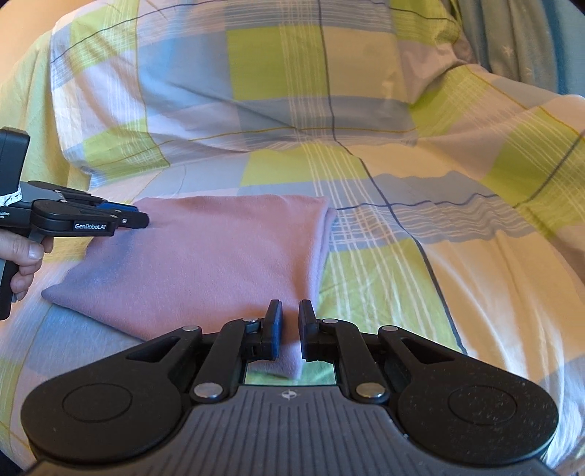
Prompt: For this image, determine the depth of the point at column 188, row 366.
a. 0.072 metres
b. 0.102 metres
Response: a.

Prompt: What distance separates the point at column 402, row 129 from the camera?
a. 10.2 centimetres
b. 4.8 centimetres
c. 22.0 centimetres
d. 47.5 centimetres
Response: d.

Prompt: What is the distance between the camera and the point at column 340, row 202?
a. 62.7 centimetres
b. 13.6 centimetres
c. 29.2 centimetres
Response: c.

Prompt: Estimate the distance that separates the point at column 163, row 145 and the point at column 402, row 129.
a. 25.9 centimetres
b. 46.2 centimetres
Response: b.

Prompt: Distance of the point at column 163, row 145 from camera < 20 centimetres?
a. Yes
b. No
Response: b.

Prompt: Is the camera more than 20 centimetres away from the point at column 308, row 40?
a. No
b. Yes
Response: b.

